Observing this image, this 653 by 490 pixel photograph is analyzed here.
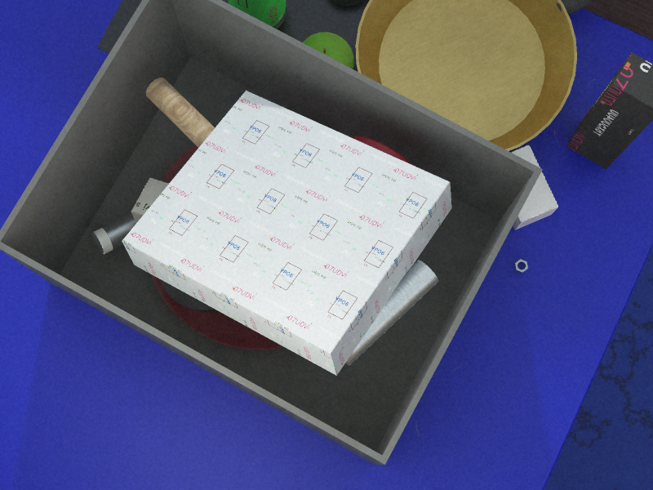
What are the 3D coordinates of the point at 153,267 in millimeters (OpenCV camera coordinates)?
(-157, 20, 1049)

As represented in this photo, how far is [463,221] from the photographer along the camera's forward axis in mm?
1260

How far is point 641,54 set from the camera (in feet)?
4.265

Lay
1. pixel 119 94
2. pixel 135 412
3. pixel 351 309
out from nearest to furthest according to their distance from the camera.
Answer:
pixel 351 309 < pixel 119 94 < pixel 135 412

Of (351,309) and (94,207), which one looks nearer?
(351,309)

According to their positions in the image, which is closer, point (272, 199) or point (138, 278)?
point (272, 199)

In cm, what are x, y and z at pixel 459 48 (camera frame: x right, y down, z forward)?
(14.9, -22.0, 129.6)

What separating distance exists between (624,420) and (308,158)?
1077mm

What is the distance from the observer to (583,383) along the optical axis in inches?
48.47

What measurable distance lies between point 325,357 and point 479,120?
0.423 meters

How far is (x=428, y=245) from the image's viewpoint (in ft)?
4.117

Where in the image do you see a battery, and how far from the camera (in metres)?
(113, 233), 1.207 metres

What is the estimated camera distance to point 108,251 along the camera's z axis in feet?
3.974

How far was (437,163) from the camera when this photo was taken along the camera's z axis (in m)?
1.181

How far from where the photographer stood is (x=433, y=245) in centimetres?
125.5

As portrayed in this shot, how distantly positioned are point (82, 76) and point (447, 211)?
478 millimetres

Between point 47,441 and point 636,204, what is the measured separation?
683 mm

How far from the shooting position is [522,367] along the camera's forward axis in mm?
1234
